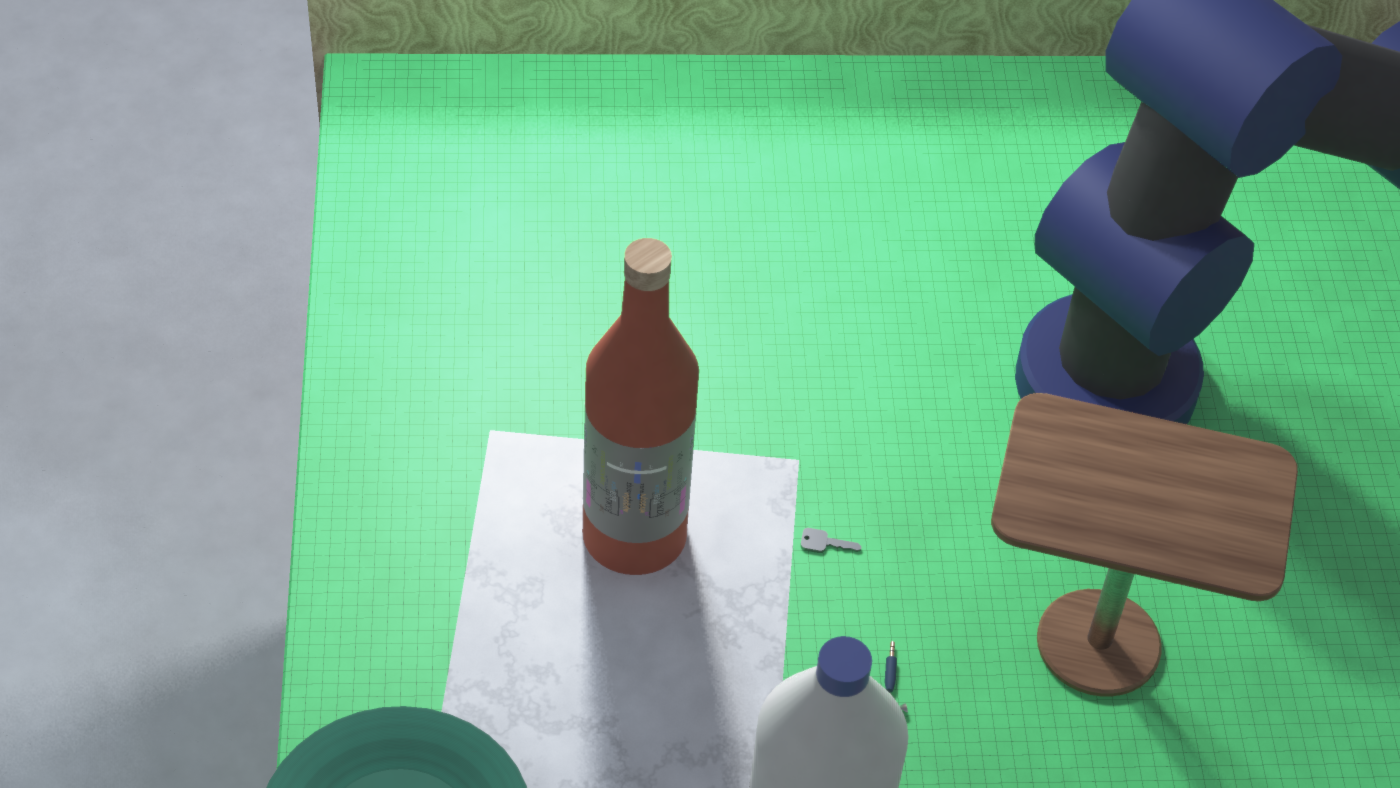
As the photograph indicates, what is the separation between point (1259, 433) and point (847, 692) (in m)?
0.632

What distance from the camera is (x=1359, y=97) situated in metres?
1.706

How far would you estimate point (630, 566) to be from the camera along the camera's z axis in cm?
178.8

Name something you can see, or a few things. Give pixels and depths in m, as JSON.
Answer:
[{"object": "key", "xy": [823, 541], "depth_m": 1.819}, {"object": "bottle", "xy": [639, 425], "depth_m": 1.660}]

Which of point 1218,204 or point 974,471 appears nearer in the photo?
point 1218,204

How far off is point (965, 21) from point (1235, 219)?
11.12 inches

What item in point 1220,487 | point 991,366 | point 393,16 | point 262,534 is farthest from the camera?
point 262,534

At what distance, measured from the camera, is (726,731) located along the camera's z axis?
1.720 metres

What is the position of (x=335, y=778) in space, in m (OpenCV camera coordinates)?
(-0.243, 0.256, 1.673)

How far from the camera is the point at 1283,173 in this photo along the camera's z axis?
207.8 centimetres

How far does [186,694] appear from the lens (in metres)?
2.688

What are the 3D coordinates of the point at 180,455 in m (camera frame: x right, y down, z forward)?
(-0.597, 0.071, 2.884)

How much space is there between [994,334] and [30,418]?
1387 mm

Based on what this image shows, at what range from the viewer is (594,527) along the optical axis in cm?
177.4

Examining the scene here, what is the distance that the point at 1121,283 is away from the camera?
5.771 feet

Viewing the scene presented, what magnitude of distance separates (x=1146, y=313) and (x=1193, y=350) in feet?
0.559

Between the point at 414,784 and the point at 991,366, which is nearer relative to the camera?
the point at 414,784

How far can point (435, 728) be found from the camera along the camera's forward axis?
169.1 centimetres
